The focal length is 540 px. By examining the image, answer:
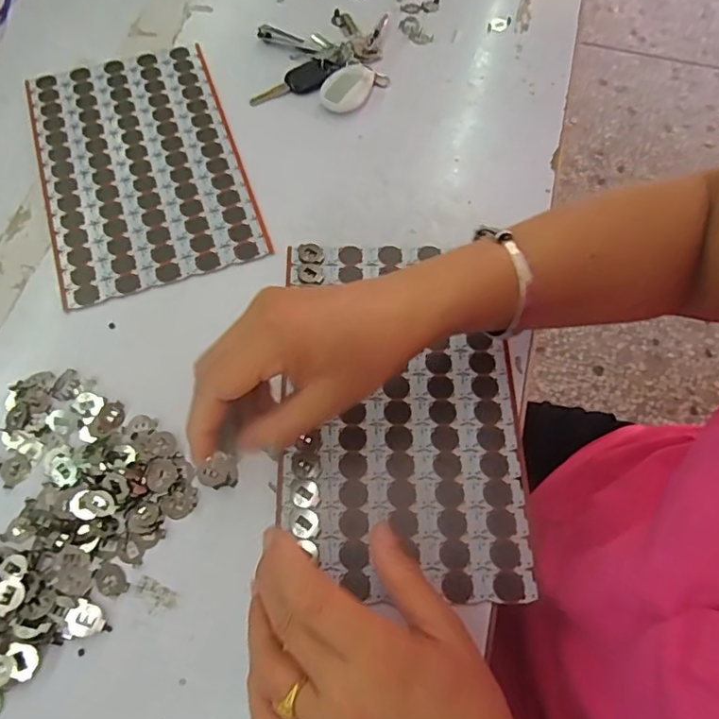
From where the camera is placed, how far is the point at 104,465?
32.6cm

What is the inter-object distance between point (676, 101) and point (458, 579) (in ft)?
5.68

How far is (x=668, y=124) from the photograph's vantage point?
5.084 feet

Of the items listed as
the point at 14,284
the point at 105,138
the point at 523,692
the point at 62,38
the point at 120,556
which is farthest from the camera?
the point at 62,38

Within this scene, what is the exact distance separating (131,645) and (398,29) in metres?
0.56

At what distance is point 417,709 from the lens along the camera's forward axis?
21.9 centimetres

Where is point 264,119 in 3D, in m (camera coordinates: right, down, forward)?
(-0.082, -0.205, 0.471)

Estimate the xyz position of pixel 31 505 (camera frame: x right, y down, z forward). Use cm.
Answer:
(-20.2, 9.0, 32.4)

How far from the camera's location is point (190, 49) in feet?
1.67

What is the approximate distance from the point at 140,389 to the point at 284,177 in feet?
0.67

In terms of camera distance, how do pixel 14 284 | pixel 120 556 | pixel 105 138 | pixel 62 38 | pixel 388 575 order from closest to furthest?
pixel 388 575, pixel 120 556, pixel 14 284, pixel 105 138, pixel 62 38

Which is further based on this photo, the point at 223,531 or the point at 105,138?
the point at 105,138

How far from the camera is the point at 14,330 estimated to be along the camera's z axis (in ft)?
1.24

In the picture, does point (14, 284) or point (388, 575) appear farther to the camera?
point (14, 284)

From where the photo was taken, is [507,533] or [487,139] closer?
[507,533]

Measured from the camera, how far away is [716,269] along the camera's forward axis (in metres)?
0.32

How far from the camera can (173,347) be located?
0.38m

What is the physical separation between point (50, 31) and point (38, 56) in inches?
1.43

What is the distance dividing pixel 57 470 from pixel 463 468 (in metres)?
0.26

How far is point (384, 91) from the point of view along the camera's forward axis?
0.49 meters

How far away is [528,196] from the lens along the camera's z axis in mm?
447

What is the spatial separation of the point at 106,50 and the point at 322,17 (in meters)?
0.21

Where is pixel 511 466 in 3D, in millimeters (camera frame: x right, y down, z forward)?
(97, 69, 349)
